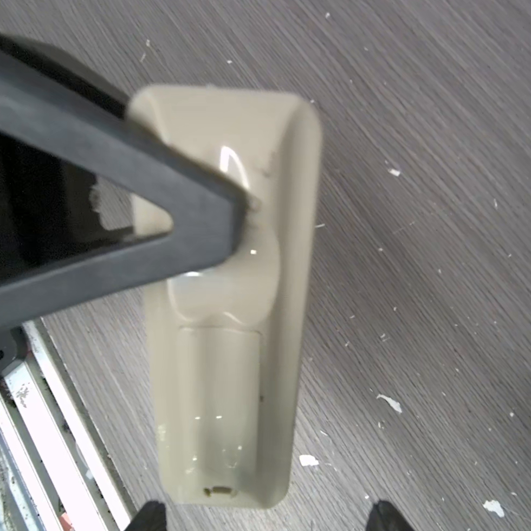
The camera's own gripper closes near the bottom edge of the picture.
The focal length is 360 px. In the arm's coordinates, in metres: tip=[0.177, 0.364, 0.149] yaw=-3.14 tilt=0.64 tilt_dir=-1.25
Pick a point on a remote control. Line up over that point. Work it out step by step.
Remote control: at (228, 348)
Going straight down, the gripper lands at: (280, 492)
Offset right in the image ≈ -0.009 m
Offset up in the image ≈ 0.041 m
Image right, in the arm's axes = (cos(yaw), sin(yaw)) = (cos(-3.14), sin(-3.14)) = (-1.000, -0.002)
Image up, in the arm's axes = (-sin(yaw), cos(yaw)) = (0.002, -1.000)
Move = offset right × image right + offset up × image up = -0.009 × (-1.000, -0.002) + 0.041 × (0.002, -1.000) = (0.009, -0.041) m
Target = tip + move = (0.177, 0.364) + (0.009, -0.041) = (0.186, 0.323) m
Distance to move = √(0.009² + (-0.041)²) = 0.042 m
Lined up to begin with (within 0.02 m)? 0.042 ≥ 0.02, so no
